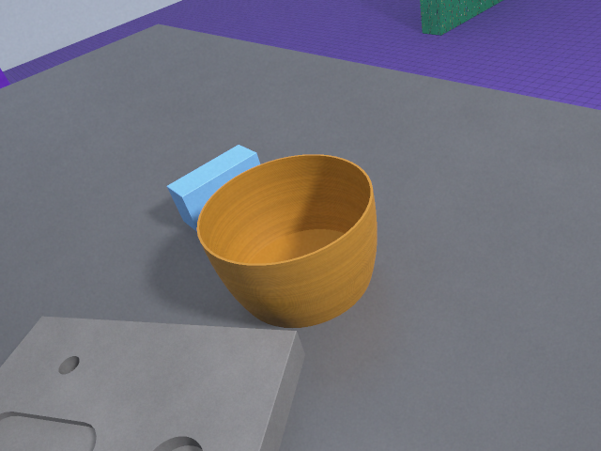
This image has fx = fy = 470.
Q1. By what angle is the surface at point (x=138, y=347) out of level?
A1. Roughly 0°

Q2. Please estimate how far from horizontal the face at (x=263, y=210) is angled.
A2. Roughly 82°

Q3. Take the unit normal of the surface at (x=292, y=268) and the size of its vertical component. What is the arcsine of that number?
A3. Roughly 1°

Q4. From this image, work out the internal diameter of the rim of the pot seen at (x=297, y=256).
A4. Roughly 4.1 inches

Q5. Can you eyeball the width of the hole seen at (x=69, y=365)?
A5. Roughly 0.5 inches

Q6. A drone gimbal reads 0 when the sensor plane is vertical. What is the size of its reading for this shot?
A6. Roughly 37°

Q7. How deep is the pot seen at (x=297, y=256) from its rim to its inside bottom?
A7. Roughly 2.3 inches

